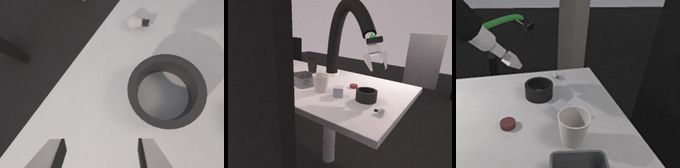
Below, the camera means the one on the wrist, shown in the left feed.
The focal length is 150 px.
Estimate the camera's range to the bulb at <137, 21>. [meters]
about 0.256 m
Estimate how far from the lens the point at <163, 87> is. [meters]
about 0.242 m
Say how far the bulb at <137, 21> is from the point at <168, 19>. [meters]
about 0.058 m
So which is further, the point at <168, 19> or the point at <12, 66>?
the point at <12, 66>
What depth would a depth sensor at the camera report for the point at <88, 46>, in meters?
about 0.291 m
